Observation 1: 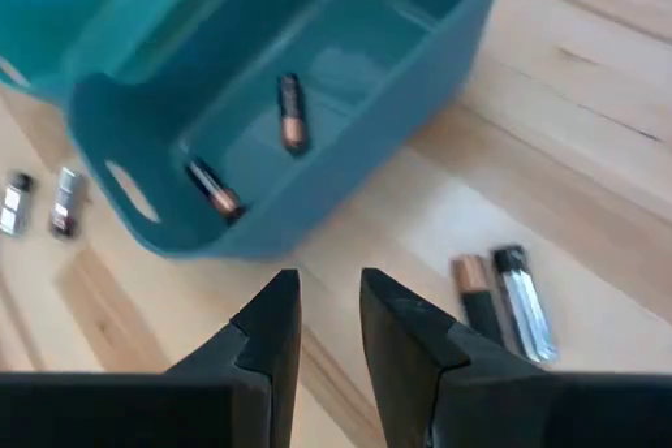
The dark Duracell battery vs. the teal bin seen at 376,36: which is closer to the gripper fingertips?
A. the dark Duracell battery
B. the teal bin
A.
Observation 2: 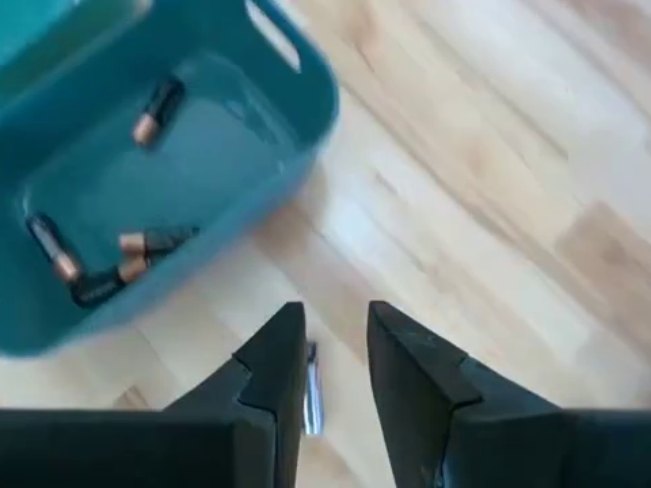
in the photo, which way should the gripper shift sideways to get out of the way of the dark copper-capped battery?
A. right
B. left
A.
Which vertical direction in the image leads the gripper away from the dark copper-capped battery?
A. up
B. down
B.
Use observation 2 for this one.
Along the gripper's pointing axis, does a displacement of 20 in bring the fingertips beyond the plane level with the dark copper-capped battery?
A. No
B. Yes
B.
